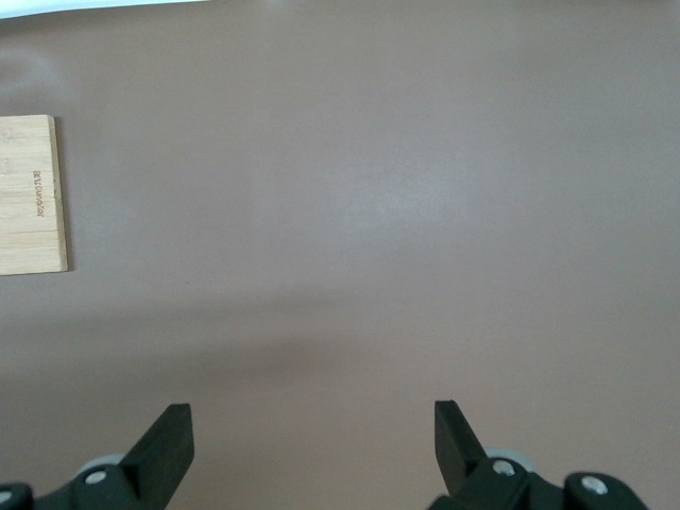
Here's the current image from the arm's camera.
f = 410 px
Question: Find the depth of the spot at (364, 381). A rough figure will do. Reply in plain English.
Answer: The range from the camera to the spot at (364, 381) is 65 cm.

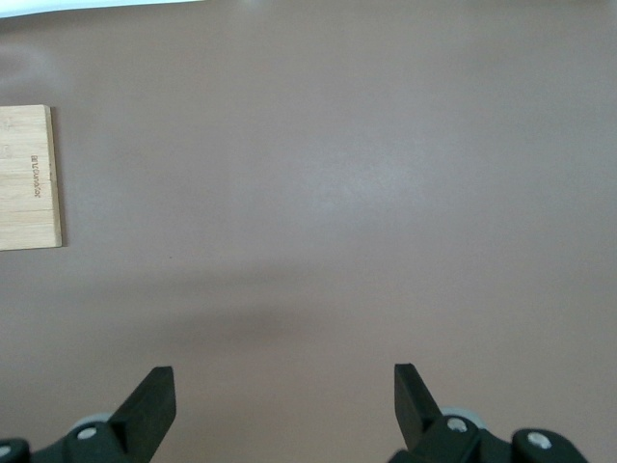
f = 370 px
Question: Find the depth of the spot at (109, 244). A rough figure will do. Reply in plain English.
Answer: The range from the camera to the spot at (109, 244) is 64 cm.

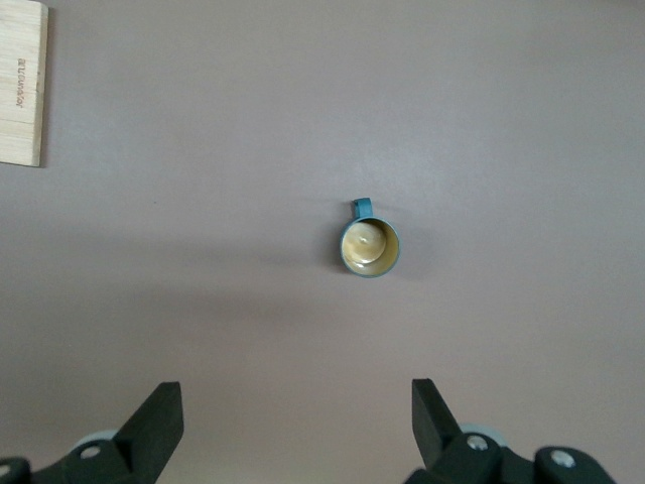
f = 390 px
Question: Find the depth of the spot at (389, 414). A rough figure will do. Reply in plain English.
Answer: The range from the camera to the spot at (389, 414) is 64 cm.

